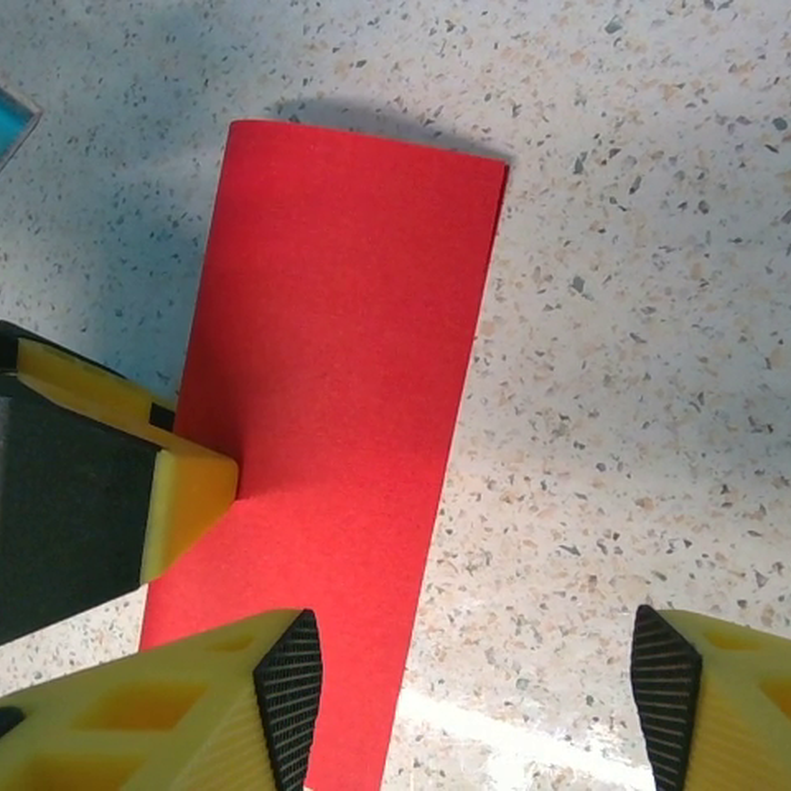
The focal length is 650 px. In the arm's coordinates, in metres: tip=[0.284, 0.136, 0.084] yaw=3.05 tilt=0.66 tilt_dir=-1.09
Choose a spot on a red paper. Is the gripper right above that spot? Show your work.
Red paper: at (350, 256)
Going straight down, the gripper lands at: (595, 561)
Offset right in the image ≈ -0.067 m
Offset up in the image ≈ 0.086 m
Image right, in the arm's axes = (cos(yaw), sin(yaw)) = (cos(3.05), sin(3.05)) = (-0.996, 0.091)
Image up, in the arm's axes = (-sin(yaw), cos(yaw)) = (-0.091, -0.996)
Move = offset right × image right + offset up × image up = -0.067 × (-0.996, 0.091) + 0.086 × (-0.091, -0.996) = (0.059, -0.092) m
Goal = tip + move = (0.284, 0.136) + (0.059, -0.092) = (0.343, 0.044) m
Length of the move = √(0.059² + (-0.092)²) = 0.109 m
Lined up (within 0.02 m)? 0.109 ≥ 0.02, so no
